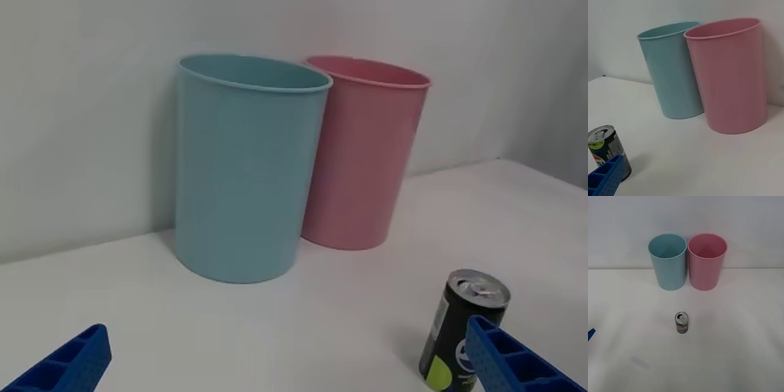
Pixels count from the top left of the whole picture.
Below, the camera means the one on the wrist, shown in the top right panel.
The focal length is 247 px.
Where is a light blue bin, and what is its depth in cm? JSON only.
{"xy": [675, 70], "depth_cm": 58.3}
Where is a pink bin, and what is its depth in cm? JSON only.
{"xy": [730, 74], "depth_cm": 48.1}
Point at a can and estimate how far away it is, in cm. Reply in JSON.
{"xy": [608, 151], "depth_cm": 43.3}
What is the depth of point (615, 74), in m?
1.066
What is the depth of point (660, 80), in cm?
60.6
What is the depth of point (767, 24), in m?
0.544
